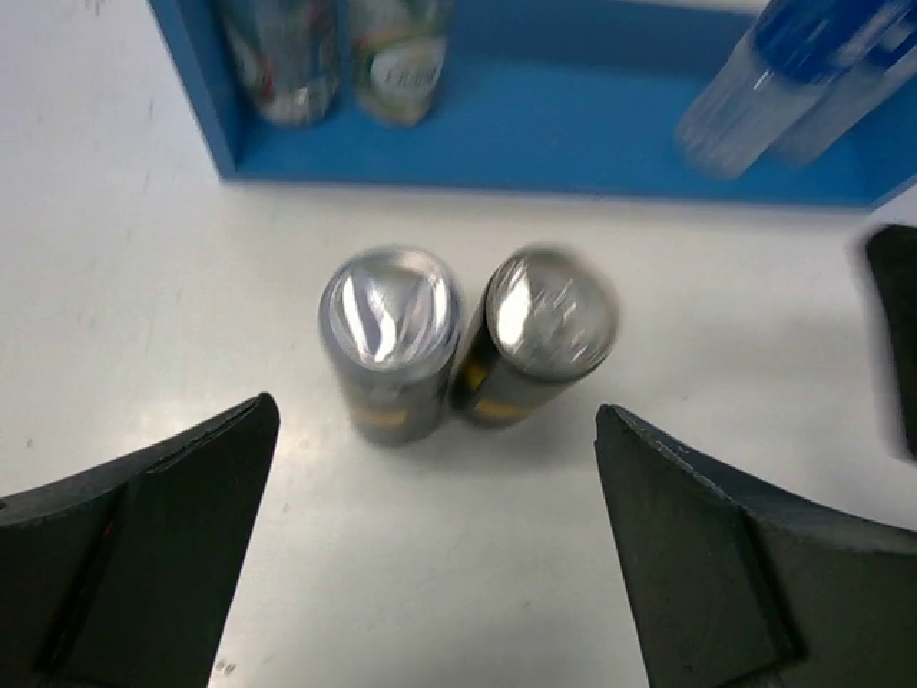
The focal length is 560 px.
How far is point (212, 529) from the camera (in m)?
0.11
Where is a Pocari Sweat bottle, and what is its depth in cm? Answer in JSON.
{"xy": [800, 43], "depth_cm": 32.0}
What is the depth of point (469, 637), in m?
0.31
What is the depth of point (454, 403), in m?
0.33
